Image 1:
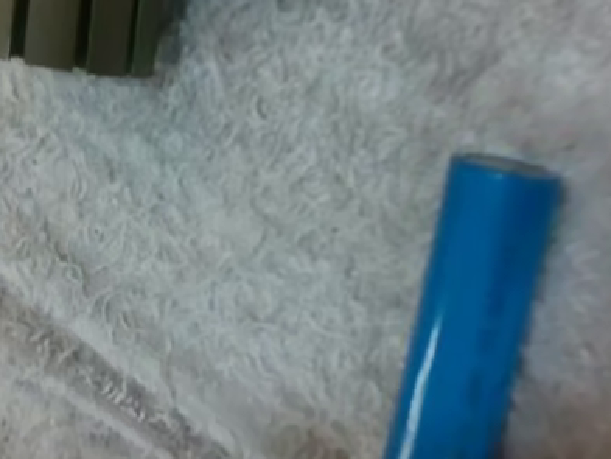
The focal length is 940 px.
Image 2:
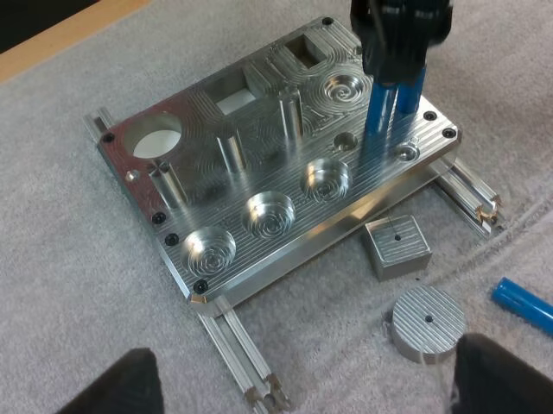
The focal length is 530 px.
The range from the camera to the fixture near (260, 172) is 41.0 cm.
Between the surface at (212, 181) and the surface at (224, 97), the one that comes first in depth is the surface at (212, 181).
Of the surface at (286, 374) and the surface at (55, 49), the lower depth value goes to the surface at (286, 374).
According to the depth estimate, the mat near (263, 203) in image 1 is 18.5 cm from the camera.
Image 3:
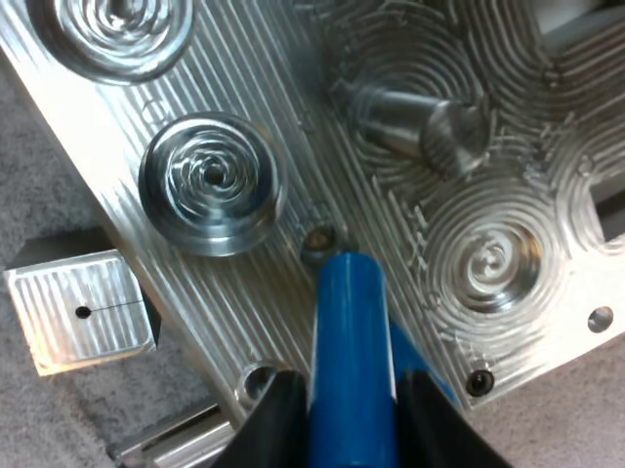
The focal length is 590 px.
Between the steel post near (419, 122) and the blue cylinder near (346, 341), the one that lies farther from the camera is the steel post.
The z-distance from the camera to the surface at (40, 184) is 21.1 cm.
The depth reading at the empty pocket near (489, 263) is 19.2 cm.
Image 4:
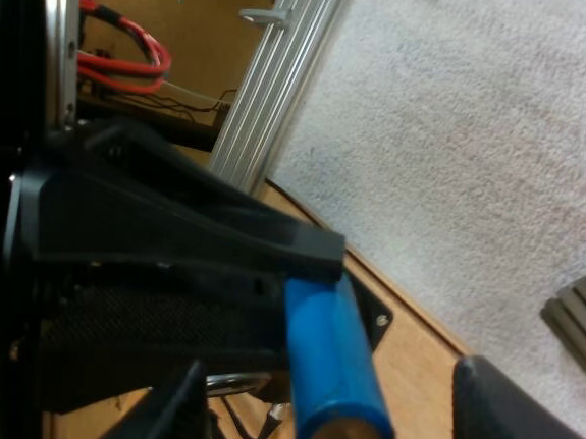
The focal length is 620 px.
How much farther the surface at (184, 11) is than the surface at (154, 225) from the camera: 207.9 cm.
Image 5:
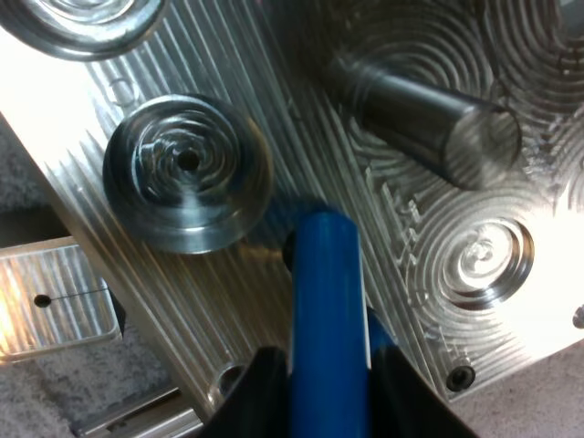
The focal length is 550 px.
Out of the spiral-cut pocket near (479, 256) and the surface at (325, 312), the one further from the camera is the spiral-cut pocket near (479, 256).
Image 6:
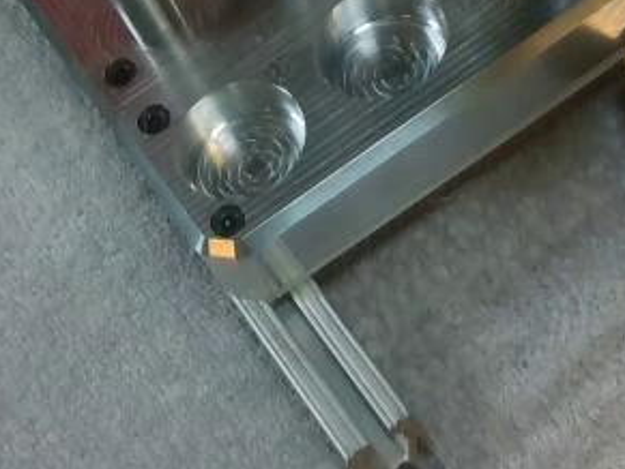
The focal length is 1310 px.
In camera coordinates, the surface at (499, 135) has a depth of 41.0 cm.
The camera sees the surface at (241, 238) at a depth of 38.2 cm.
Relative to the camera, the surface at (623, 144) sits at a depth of 42.9 cm.
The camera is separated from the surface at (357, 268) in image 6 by 43.2 cm.
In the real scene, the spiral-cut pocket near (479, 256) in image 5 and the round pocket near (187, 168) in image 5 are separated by 9.0 cm, point to point.
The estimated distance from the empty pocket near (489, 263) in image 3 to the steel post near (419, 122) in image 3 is 7.4 cm.
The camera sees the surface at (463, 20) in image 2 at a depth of 55.0 cm.
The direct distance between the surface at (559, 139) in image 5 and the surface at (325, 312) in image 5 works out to 9.2 cm.
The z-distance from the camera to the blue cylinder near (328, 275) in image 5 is 12.2 cm.
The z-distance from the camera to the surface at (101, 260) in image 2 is 45.1 cm.
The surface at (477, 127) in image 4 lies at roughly 43.5 cm from the camera.
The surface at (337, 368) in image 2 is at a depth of 38.7 cm.
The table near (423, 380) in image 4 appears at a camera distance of 44.2 cm.
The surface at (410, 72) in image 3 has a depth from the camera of 16.7 cm.
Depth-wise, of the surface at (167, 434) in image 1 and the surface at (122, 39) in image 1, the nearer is the surface at (122, 39) in image 1.
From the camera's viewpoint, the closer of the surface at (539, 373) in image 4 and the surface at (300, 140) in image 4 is the surface at (539, 373) in image 4.
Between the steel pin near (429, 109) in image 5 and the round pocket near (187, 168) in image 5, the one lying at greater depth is the round pocket.
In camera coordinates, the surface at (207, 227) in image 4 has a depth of 15.2 cm.
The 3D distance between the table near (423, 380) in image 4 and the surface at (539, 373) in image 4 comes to 8.8 cm.
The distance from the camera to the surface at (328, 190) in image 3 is 17.3 cm.
